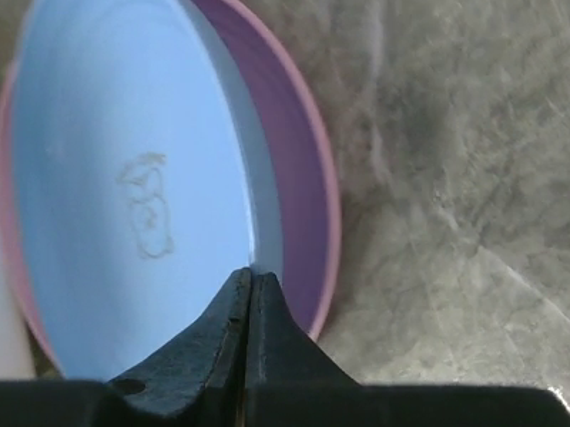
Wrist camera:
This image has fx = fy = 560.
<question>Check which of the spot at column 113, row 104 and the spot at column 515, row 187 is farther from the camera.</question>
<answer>the spot at column 113, row 104</answer>
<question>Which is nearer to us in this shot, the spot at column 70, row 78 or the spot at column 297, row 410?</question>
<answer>the spot at column 297, row 410</answer>
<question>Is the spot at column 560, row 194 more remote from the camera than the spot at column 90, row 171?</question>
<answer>no</answer>
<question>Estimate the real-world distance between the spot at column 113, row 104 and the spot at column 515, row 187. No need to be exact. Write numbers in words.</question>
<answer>six inches</answer>
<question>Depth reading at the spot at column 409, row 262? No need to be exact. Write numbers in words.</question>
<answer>eight inches</answer>
